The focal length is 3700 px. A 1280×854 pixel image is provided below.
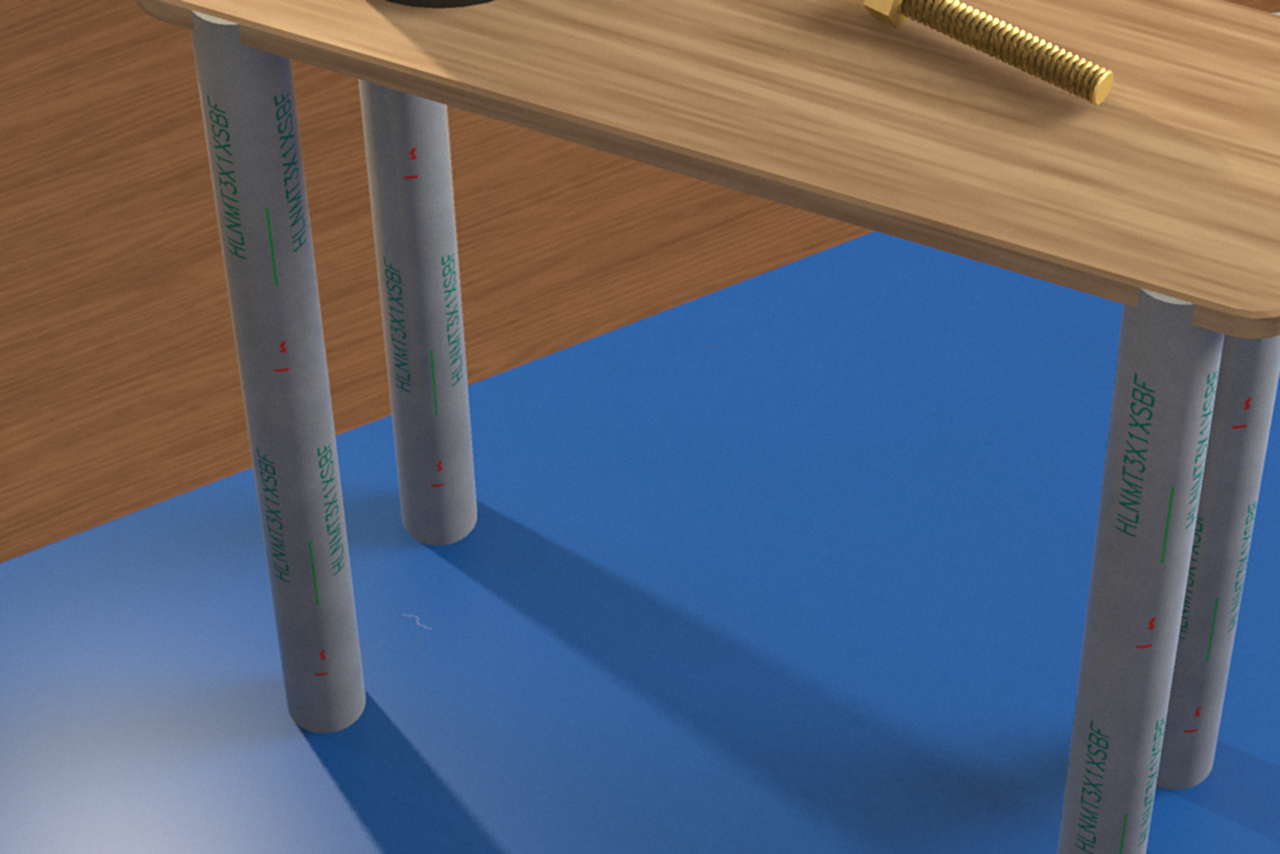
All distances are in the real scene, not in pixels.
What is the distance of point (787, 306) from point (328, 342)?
3.921 feet

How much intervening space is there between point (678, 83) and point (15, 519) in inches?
56.89

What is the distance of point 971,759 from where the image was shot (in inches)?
38.59

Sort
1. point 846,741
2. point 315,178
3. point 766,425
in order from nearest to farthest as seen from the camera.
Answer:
point 846,741 → point 766,425 → point 315,178

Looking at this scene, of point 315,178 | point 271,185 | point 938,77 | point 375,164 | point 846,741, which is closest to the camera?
point 938,77

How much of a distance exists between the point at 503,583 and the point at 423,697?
4.4 centimetres

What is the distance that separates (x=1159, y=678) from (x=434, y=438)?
244mm

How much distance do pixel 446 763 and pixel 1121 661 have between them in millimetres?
225

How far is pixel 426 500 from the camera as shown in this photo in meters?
1.02

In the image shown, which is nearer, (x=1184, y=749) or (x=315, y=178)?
(x=1184, y=749)

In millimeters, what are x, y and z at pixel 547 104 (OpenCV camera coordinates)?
(-19, -68, 779)

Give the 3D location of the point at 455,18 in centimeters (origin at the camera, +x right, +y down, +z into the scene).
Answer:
(-4.0, -8.8, 79.7)

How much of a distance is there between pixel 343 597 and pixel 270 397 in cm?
8.3

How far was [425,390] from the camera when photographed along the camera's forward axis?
98.3cm

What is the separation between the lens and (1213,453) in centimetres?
87.3

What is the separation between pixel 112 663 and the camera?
3.300 feet

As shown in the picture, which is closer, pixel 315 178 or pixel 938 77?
pixel 938 77

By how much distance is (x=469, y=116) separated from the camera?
7.849 feet

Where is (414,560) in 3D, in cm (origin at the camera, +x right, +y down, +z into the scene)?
(-6.3, 3.7, 102.8)

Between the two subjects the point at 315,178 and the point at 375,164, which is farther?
the point at 315,178

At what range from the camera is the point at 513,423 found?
1.06 metres

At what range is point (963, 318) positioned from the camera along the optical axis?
3.563 ft

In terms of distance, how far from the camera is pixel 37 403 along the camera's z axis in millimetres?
2232
